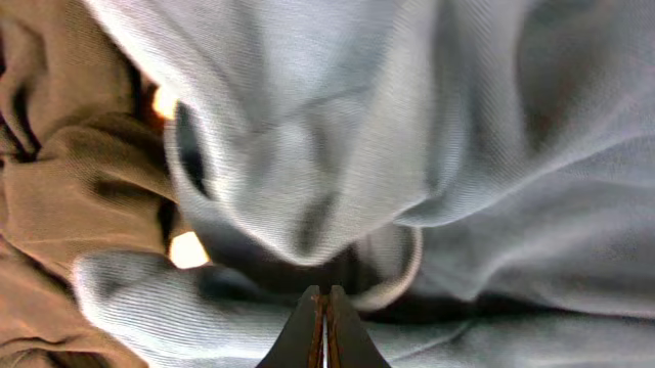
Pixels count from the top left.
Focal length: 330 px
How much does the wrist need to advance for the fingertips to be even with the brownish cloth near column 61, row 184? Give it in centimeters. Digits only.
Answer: 5.0
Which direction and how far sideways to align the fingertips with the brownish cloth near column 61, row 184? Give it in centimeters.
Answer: 10.9 to the left
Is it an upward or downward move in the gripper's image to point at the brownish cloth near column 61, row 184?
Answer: up
